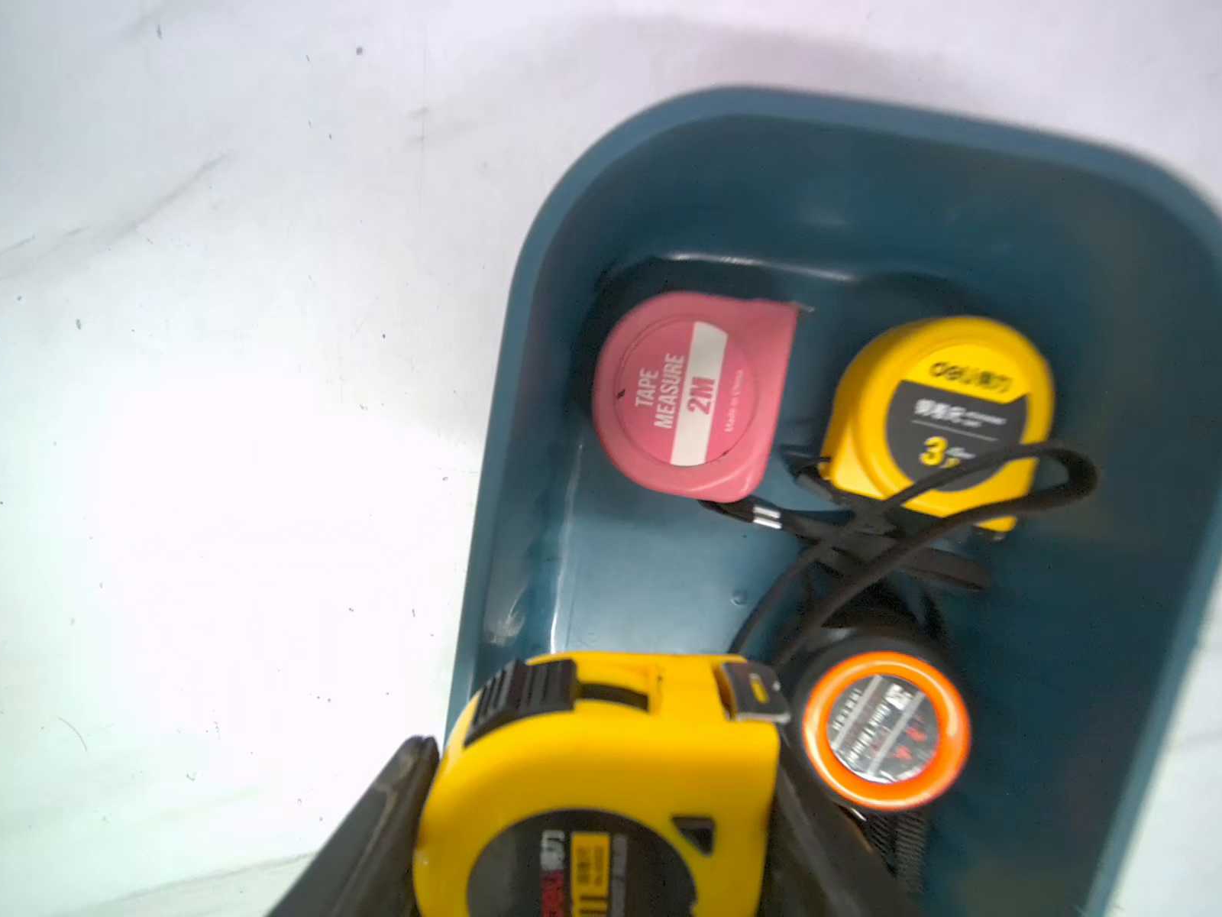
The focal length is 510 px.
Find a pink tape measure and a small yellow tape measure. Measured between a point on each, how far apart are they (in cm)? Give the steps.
Pink tape measure: pixel (696, 354), depth ≈ 14.8 cm
Small yellow tape measure: pixel (945, 393), depth ≈ 14.2 cm
Offset in the image plane ≈ 6.8 cm
Depth offset = 14.8 − 14.2 = 0.6 cm
Distance = √(offset in the image plane² + depth offset²) = √(6.8² + 0.6²) = 6.8 cm
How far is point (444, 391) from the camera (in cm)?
17.8
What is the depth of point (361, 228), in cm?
17.2
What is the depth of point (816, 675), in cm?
14.8
